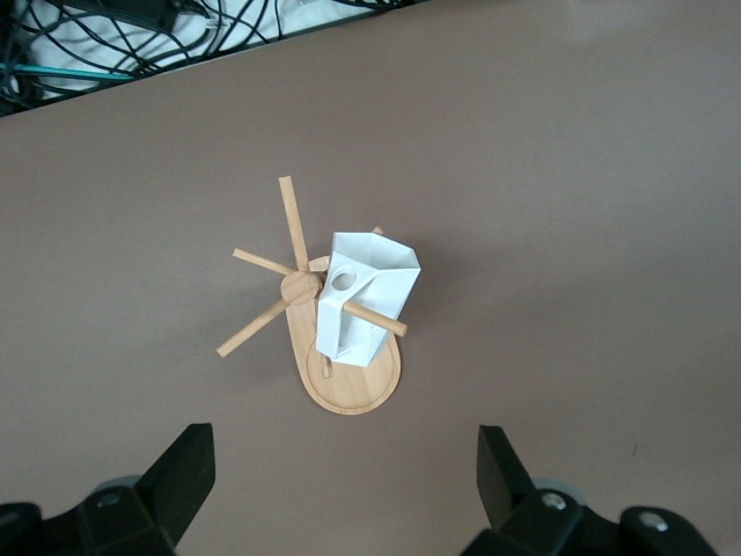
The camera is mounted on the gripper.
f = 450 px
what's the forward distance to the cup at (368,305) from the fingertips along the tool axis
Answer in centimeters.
21 centimetres.
